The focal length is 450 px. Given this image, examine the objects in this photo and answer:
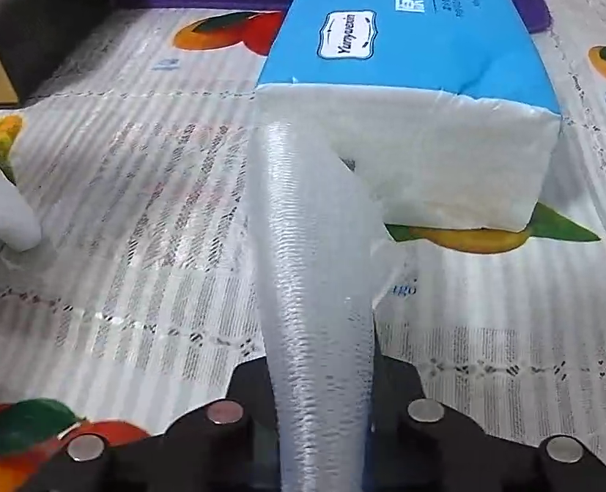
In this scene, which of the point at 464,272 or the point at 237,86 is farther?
the point at 237,86

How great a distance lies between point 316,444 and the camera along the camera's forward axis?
0.079 meters

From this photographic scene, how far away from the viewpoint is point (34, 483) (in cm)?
5.9

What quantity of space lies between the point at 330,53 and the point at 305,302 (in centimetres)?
7.1

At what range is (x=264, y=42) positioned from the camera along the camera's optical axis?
23.1 cm

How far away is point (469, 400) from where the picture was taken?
11.5cm

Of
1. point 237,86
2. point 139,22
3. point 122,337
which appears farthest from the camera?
point 139,22

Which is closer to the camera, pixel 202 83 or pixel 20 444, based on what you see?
pixel 20 444

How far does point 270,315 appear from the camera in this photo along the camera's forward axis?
0.310 ft

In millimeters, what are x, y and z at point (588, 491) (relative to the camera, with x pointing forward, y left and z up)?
(55, -45, -41)

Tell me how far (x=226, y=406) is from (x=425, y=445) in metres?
0.038

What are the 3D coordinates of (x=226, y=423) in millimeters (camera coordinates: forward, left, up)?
(80, 15, -33)

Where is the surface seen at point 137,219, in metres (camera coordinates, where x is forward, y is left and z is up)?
(0.160, 0.062, 0.009)

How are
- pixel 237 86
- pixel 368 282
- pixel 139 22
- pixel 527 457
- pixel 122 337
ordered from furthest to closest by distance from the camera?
pixel 139 22 > pixel 237 86 > pixel 122 337 > pixel 368 282 > pixel 527 457

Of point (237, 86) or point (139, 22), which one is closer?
point (237, 86)

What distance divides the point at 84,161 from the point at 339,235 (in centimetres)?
13.8

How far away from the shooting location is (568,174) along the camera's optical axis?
0.161 metres

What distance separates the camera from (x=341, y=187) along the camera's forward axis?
107 mm

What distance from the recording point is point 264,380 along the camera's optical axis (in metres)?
0.096

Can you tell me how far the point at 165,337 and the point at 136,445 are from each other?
57 millimetres

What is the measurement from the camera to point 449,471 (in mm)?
65

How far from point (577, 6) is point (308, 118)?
0.930ft

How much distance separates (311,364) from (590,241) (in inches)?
4.69
